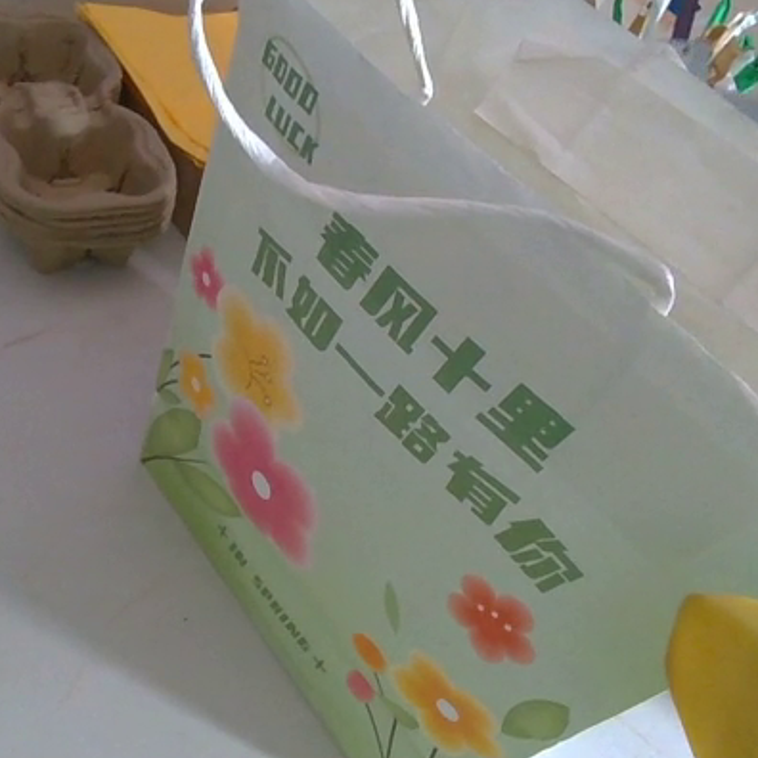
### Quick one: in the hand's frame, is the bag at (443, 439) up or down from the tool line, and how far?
down by 38 millimeters

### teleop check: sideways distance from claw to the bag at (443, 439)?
right by 40 millimeters

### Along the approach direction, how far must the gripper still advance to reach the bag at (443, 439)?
about 107 millimeters

